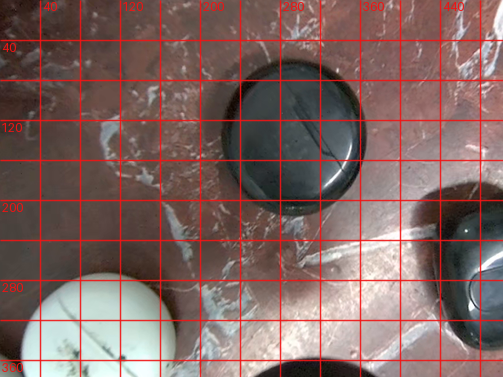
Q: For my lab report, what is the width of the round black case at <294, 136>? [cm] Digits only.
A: 4.7
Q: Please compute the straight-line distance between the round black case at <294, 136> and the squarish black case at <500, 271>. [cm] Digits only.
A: 8.3
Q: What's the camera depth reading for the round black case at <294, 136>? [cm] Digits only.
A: 13.0
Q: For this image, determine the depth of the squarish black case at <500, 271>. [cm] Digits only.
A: 14.1
